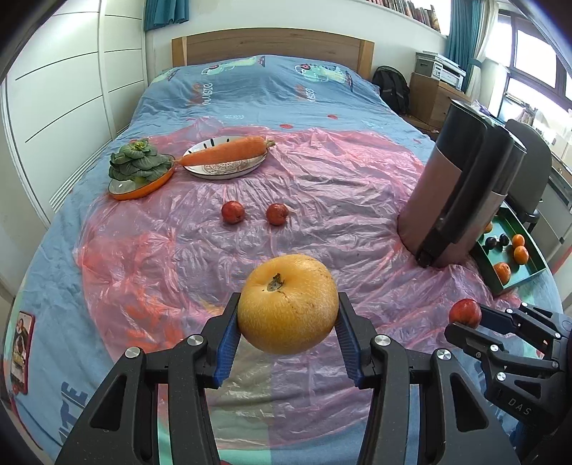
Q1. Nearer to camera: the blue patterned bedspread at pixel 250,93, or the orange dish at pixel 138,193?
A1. orange dish

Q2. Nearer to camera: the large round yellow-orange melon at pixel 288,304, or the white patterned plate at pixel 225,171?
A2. large round yellow-orange melon

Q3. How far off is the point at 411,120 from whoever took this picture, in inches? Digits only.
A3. 53.3

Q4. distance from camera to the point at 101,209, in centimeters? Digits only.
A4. 31.5

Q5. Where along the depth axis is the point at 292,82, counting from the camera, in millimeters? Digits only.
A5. 922

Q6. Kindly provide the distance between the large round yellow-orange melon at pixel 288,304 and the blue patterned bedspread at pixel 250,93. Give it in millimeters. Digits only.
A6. 1090

